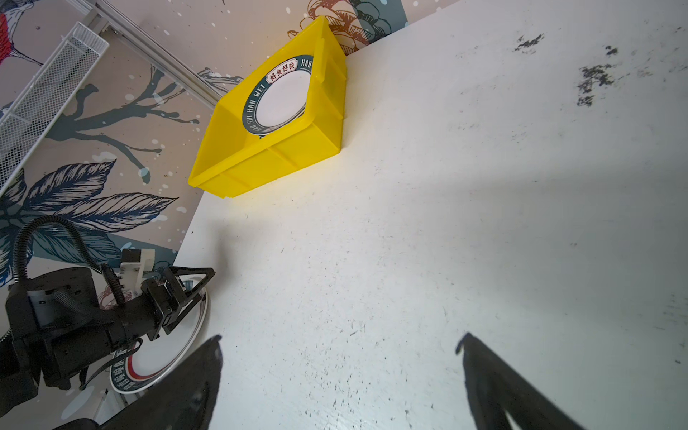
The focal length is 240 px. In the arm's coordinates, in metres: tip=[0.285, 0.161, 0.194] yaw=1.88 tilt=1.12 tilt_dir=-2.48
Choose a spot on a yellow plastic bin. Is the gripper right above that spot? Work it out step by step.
Yellow plastic bin: pixel (249, 154)
Going straight down, the gripper lands at: (455, 358)
Gap right in the picture ≈ -0.248 m
Gap up in the picture ≈ 0.291 m
Picture right, in the arm's axes = (cos(yaw), sin(yaw)) = (cos(1.88), sin(1.88)) = (-0.304, 0.953)
Picture up, in the arm's axes = (-sin(yaw), cos(yaw)) = (-0.953, -0.304)
Move = gap right × picture right + gap up × picture up = -0.248 × (-0.304, 0.953) + 0.291 × (-0.953, -0.304) = (-0.202, -0.325) m
New position = tip + move = (0.285, 0.161) + (-0.202, -0.325) = (0.083, -0.164) m
Distance to move = √((-0.202)² + (-0.325)²) = 0.383 m
Lined up (within 0.02 m)? 0.383 ≥ 0.02, so no
